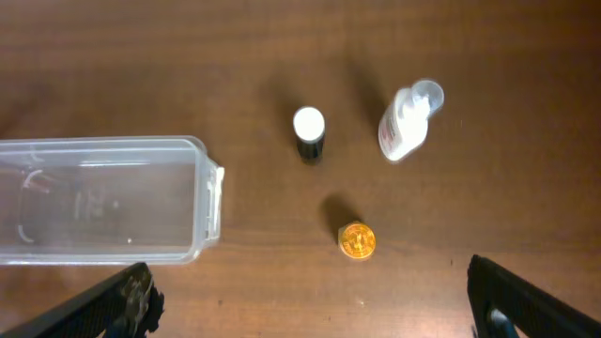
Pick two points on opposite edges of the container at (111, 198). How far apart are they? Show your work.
True size ≈ 13.6 cm
Edge pixels: (111, 138), (112, 263)
Size in the image = sqrt((112 - 111)^2 + (263 - 138)^2) = 125 px
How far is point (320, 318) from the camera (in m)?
0.378
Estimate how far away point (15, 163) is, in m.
0.422
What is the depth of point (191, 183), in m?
0.420
